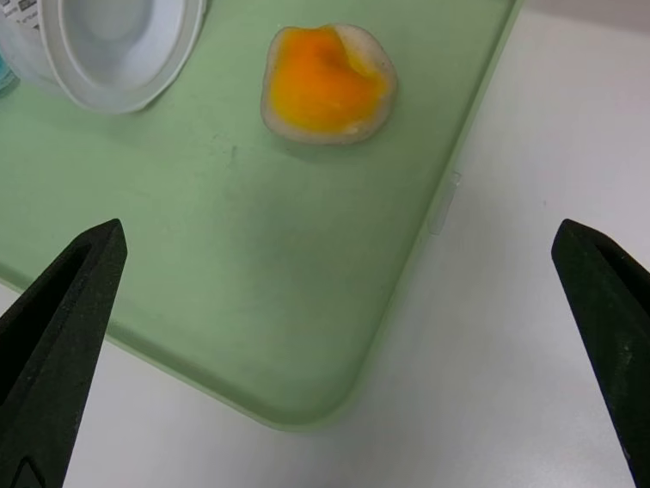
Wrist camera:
Input: Wider than 4 centimeters? I mean the orange-and-white bun @ <328, 88>. Write 1 for yes and 0 for no.
Output: 1
Input: Identify whichever of the orange-and-white bun @ <328, 88> and the tray @ <274, 225> lies farther from the camera.
Output: The tray
